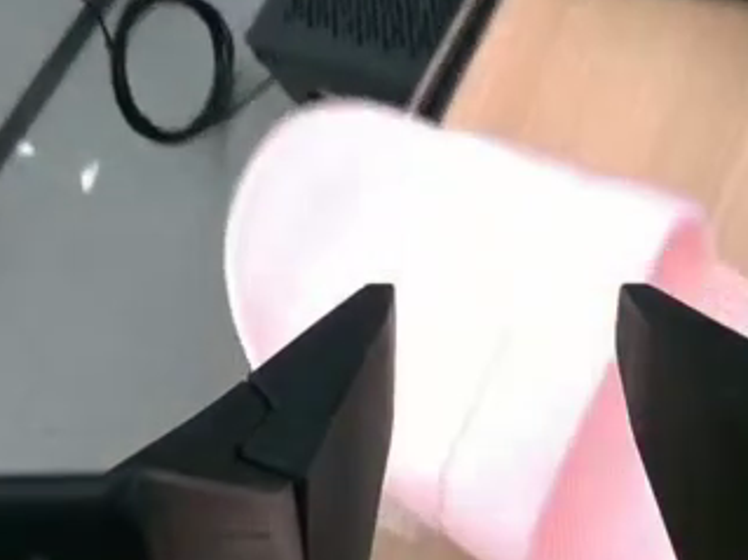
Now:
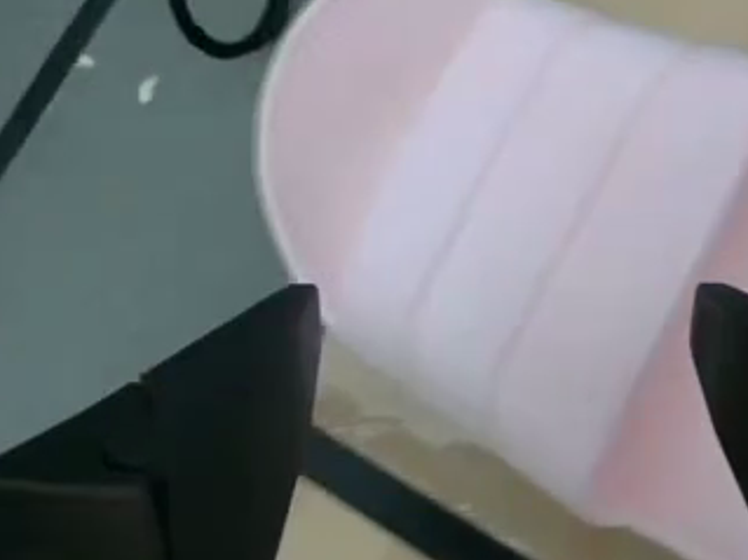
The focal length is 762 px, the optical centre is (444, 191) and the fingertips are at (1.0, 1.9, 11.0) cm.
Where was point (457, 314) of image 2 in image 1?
[408, 414]
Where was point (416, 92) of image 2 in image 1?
[365, 214]
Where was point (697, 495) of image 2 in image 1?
out of view
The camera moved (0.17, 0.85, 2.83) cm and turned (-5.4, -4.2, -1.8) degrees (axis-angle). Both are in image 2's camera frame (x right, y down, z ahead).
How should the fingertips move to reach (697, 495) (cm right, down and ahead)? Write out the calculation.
In image 1: out of view, so can't triangulate
Depth by eye: about 17.3 cm
Right of the camera = (x - centre x) * depth / focal length = (697 - 444) * 17.3 / 762 = 5.7 cm
Down from the camera = (y - centre y) * depth / focal length = (495 - 191) * 17.3 / 762 = 6.9 cm
Offset = (right, down, depth) - fingertips = (5.7, 6.9, 17.3) - (1.0, 1.9, 11.0) = (4.7, 5.0, 6.3) cm
Would the fingertips close on that exact spot? no
